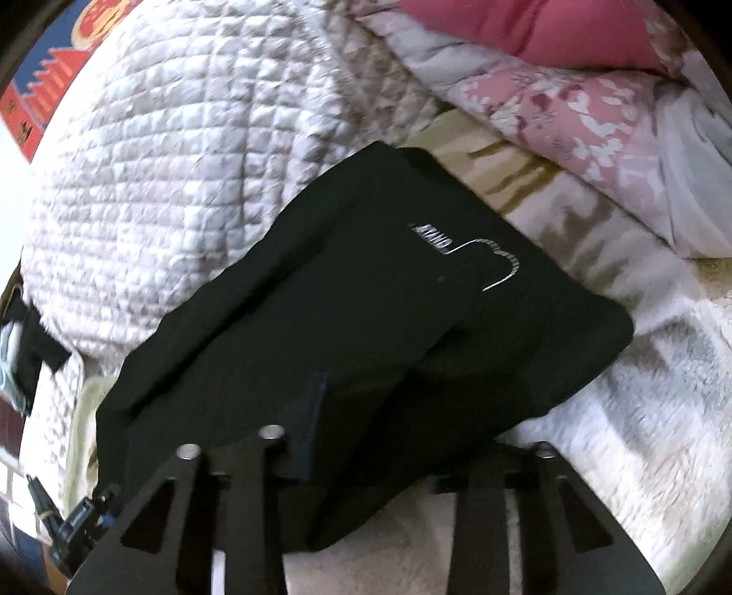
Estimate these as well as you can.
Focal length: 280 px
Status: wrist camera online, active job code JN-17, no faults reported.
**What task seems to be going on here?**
Folding or handling a garment

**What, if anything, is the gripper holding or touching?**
The gripper's fingers are at or very near the lower edge of a piece of black fabric.

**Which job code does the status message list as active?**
JN-17

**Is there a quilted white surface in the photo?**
Yes, there is a white quilted surface in the photo.

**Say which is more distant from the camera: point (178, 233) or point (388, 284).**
Point (178, 233)

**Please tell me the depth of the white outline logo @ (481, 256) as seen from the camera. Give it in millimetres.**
About 124 mm

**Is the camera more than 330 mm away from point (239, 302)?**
No

